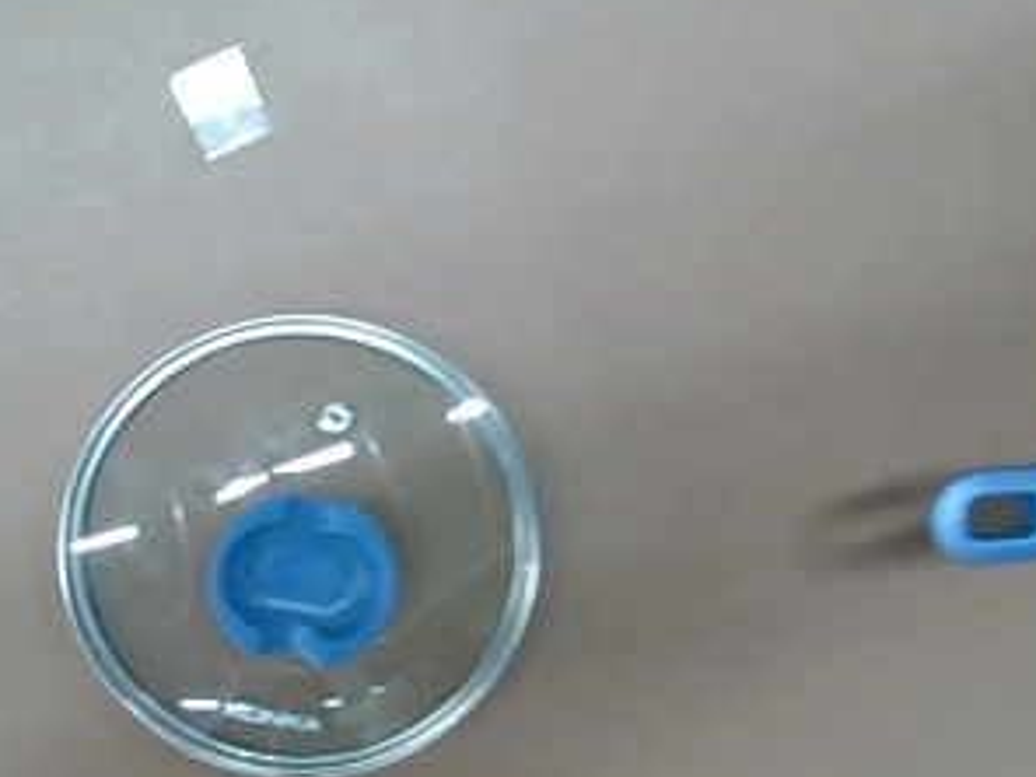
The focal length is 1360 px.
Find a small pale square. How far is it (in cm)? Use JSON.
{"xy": [218, 103], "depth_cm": 46.3}
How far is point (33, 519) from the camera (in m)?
0.482
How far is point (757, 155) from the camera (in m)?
0.486
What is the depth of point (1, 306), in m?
0.468
